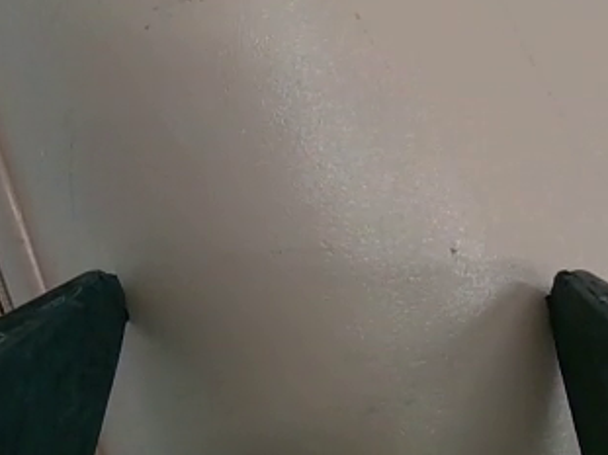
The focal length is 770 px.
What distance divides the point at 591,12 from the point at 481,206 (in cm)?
6.6

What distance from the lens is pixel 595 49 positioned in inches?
7.08

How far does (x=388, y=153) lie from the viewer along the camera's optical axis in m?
0.147

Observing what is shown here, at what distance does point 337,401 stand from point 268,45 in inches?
2.60

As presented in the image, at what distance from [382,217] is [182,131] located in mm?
40

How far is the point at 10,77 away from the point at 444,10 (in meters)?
0.091

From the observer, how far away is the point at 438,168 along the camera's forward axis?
151mm

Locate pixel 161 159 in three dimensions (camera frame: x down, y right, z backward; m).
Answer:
(-0.013, -0.026, -0.142)

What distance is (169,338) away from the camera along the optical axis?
14.4 centimetres

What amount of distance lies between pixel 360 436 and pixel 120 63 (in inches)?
3.18

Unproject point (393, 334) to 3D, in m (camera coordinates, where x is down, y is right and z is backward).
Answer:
(0.020, 0.017, -0.140)

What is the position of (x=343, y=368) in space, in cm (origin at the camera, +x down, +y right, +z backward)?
(2.5, 0.7, -13.7)

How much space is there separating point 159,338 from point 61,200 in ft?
0.113

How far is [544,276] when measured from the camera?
0.512 ft

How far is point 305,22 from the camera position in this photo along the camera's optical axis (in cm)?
14.6

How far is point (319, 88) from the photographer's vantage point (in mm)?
144

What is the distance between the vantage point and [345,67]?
14.7 cm

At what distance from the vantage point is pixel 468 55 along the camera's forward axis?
161 mm
